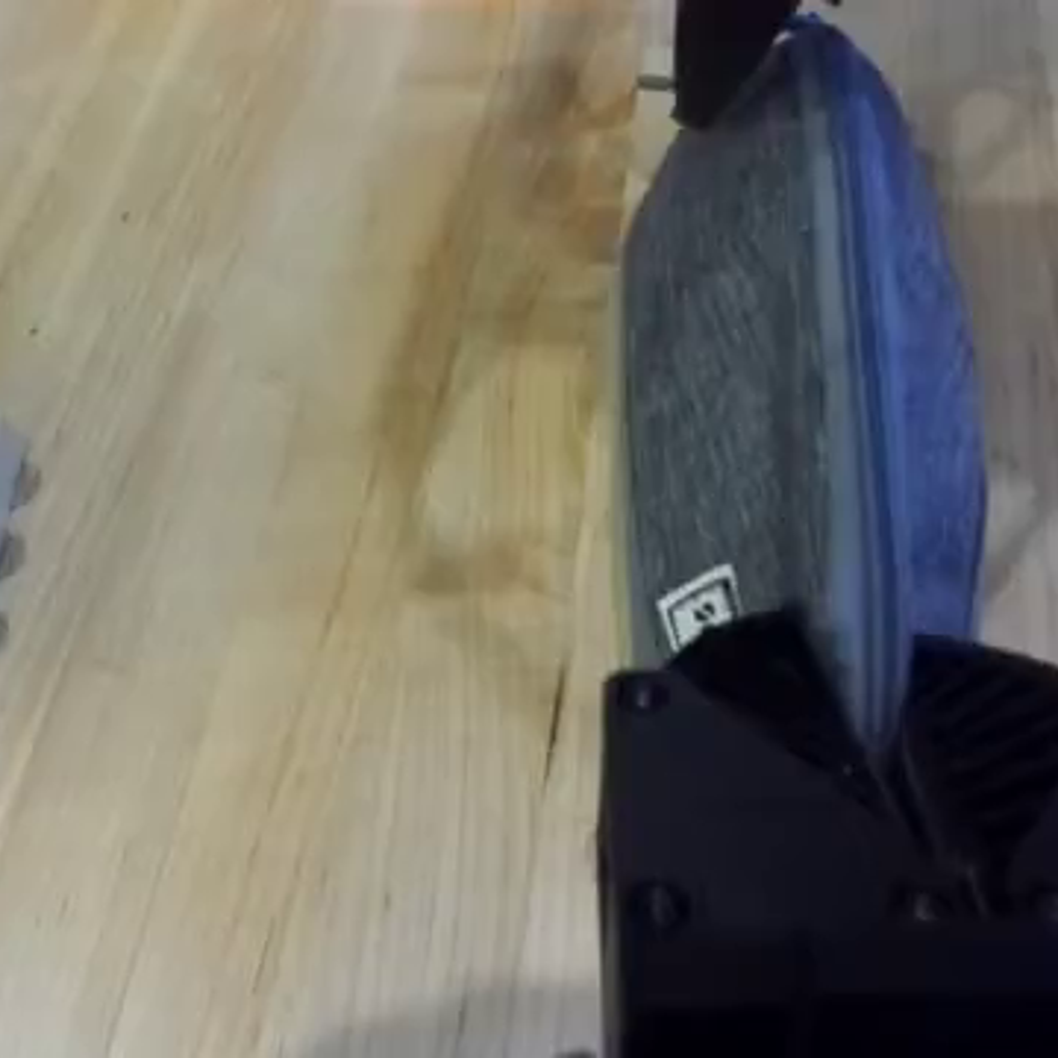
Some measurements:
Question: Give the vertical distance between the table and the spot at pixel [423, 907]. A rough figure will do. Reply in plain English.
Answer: Its height is 0in.

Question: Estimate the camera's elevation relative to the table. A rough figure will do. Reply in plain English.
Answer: It's 10in up.

